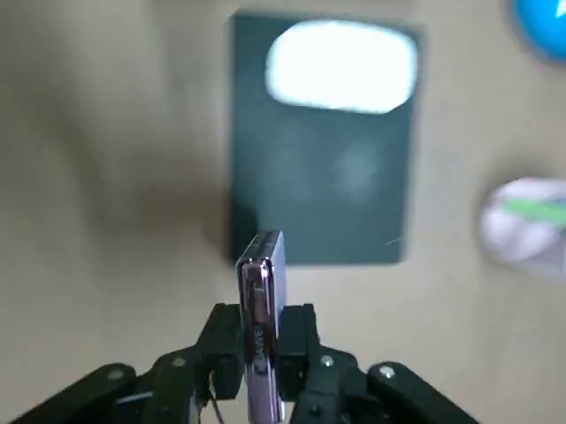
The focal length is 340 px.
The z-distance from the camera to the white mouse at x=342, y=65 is 27.0 cm.
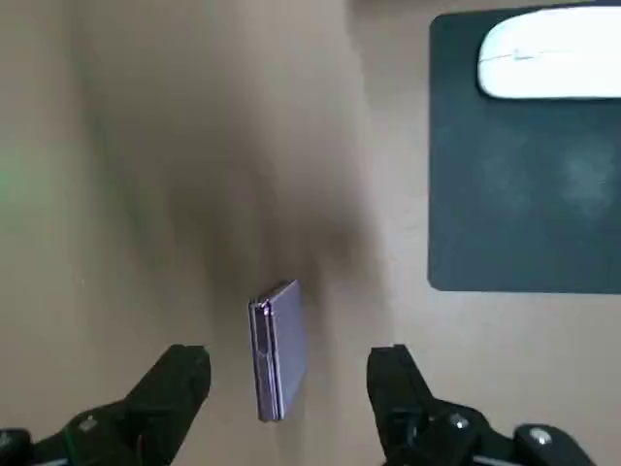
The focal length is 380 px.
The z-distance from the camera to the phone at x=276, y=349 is 22.0 cm.
